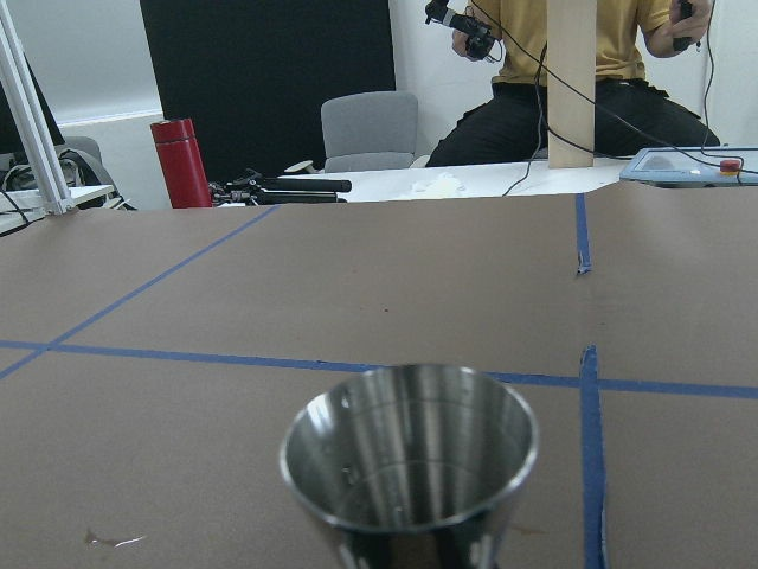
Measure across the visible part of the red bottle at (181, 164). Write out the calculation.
True span ≈ 6.2 cm
Edges: (162, 170), (201, 160)
Span in the image = √((201 − 162)² + (170 − 160)²) = 40 px
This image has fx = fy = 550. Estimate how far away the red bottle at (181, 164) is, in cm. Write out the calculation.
Depth = focal length × true span / span in the image = 550 × 6.2 / 40 = 85.2 cm
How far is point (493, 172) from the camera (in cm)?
125.8
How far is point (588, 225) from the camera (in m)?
0.55
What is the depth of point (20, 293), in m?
0.57
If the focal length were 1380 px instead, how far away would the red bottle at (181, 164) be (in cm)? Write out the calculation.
Depth = focal length × true span / span in the image = 1380 × 6.2 / 40 = 213.9 cm
